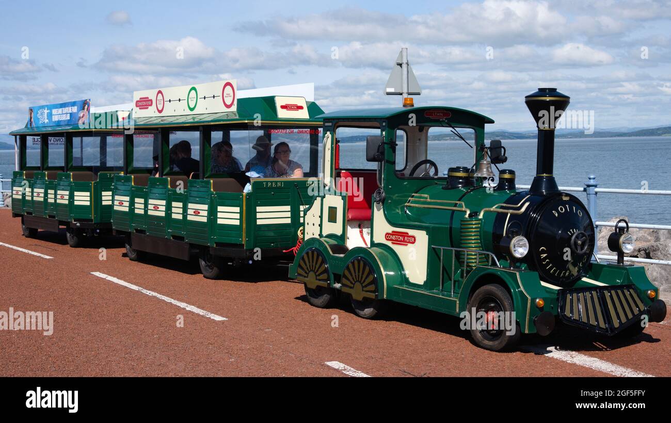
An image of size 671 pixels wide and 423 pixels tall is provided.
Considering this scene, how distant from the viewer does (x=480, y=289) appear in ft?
24.2

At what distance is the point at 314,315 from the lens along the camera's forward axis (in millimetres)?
9125

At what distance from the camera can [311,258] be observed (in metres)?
9.57

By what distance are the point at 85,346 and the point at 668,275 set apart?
402 inches

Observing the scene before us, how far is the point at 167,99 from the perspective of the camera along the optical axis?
42.9 ft

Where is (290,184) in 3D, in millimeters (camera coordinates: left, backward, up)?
(655, -11445, 390)

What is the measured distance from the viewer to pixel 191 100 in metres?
12.5

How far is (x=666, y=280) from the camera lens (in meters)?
13.5

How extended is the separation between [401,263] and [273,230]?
125 inches

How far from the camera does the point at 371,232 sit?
352 inches

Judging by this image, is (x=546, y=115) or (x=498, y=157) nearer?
(x=546, y=115)

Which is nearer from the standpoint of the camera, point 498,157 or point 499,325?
point 499,325

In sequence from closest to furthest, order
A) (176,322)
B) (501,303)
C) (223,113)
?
(501,303)
(176,322)
(223,113)

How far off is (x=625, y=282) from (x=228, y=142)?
6372mm

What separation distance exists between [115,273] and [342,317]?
496cm

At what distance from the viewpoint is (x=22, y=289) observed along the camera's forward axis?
10.9 m

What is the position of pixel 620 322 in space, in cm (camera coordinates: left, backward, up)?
(-267, -732, -104)

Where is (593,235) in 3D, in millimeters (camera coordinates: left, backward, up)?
(-2598, -7852, -241)

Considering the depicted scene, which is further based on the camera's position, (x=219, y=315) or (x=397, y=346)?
(x=219, y=315)

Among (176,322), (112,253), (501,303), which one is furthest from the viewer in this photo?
(112,253)

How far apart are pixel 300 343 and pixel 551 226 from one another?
105 inches

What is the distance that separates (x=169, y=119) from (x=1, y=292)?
3845 millimetres

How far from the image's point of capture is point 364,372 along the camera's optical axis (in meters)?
6.62
